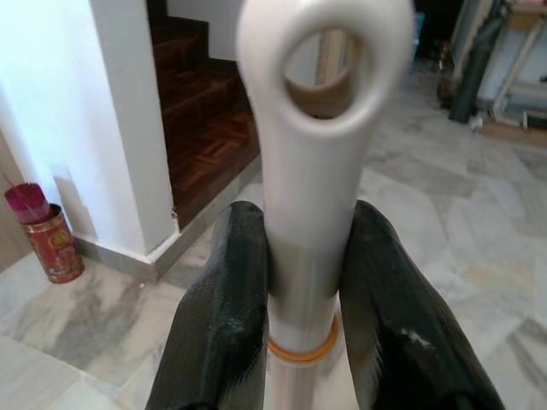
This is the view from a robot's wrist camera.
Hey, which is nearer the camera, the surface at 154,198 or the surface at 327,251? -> That's the surface at 327,251.
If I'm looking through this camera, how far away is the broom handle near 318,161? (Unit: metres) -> Roughly 0.062 m.
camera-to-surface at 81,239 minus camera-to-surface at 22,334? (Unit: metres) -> Around 0.167 m, I think.
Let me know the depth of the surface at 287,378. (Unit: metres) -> The surface at 287,378 sits about 0.114 m away.
